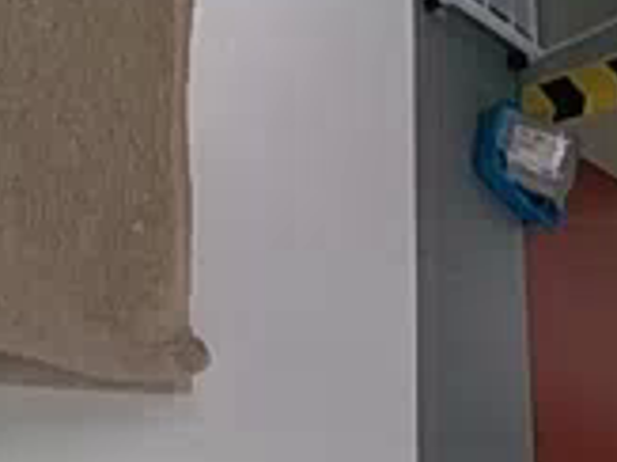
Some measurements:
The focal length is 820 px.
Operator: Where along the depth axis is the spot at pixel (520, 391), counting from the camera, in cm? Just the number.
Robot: 206.2
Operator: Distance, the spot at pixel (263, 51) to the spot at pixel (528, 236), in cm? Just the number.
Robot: 194.4
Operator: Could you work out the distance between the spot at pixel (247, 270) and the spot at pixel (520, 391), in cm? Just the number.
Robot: 181.8
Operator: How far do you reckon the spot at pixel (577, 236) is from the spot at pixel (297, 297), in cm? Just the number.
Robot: 222.1
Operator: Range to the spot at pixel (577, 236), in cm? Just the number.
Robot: 247.0
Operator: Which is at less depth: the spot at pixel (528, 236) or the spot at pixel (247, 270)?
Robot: spot at pixel (247, 270)
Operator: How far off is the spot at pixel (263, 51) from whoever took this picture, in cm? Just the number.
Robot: 40.6
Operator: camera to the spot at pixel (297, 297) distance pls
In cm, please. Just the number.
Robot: 39.0
